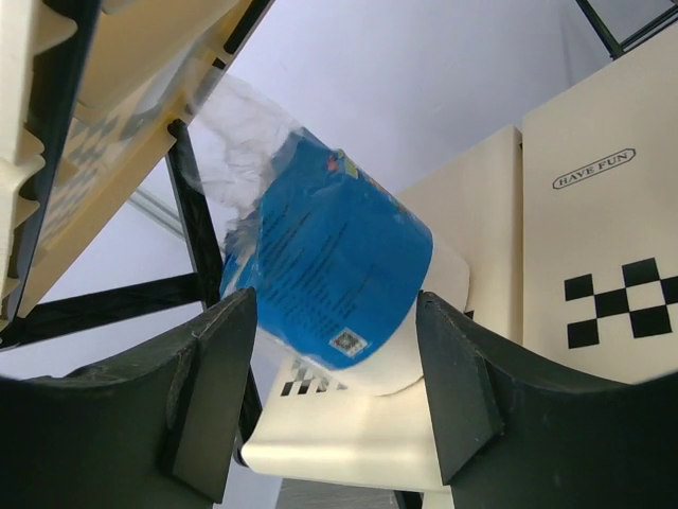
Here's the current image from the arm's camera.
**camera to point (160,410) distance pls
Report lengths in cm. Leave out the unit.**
7

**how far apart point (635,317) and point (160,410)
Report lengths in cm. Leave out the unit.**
17

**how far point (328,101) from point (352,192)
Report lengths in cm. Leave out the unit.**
41

